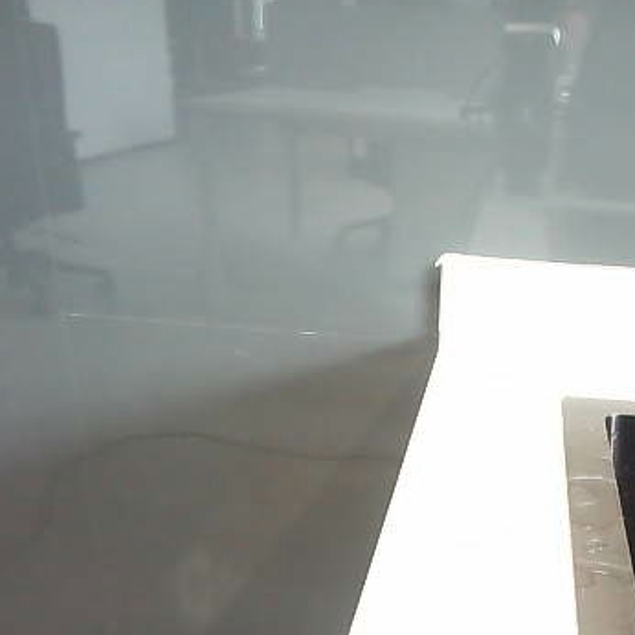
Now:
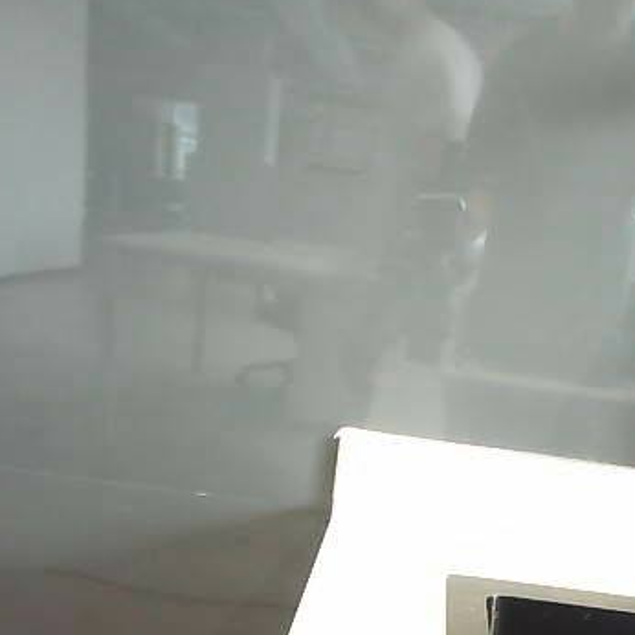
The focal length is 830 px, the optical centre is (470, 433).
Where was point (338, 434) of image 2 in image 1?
[440, 261]
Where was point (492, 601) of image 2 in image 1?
[611, 420]
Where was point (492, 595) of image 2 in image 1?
[611, 415]
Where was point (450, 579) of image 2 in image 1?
[566, 400]
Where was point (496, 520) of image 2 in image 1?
[610, 342]
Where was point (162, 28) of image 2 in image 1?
out of view
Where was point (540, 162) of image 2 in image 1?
out of view
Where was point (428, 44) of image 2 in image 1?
out of view
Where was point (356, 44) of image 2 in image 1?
out of view
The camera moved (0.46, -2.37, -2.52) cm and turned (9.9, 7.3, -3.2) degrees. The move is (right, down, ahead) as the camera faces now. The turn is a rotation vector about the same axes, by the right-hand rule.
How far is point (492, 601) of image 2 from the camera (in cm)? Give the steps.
In image 1: (611, 420)
Lens distortion: small
With the camera's turn undone = (611, 420) rotated by (-9.9, -7.3, 3.2) degrees = (501, 569)
Disparity in y = 569 - 601 = -32 px
Pixels from centre = 569 - 433 = 136 px
Depth = (focal length × move down - pixels from centre × move ahead) / disparity = (830 × (-2.37) - 136 × (-2.52)) / (-32) = (-1967.1 - (-342.72)) / (-32) = -1624.38 / (-32) = 50.8 cm
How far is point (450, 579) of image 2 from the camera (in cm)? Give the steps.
In image 1: (566, 400)
Lens distortion: small
With the camera's turn undone = (566, 400) rotated by (-9.9, -7.3, 3.2) degrees = (458, 546)
Disparity in y = 546 - 579 = -33 px
Pixels from centre = 546 - 433 = 113 px
Depth = (focal length × move down - pixels from centre × move ahead) / disparity = (830 × (-2.37) - 113 × (-2.52)) / (-33) = (-1967.1 - (-284.76)) / (-33) = -1682.34 / (-33) = 51.0 cm
